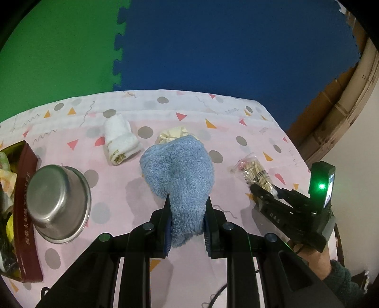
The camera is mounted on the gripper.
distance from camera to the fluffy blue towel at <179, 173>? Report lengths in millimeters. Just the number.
117

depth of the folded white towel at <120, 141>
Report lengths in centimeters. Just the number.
20.3

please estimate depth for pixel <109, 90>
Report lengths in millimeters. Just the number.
335

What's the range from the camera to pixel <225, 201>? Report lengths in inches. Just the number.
9.3

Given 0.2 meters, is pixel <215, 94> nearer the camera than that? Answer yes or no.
no

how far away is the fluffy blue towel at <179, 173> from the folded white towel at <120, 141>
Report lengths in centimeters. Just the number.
13.4

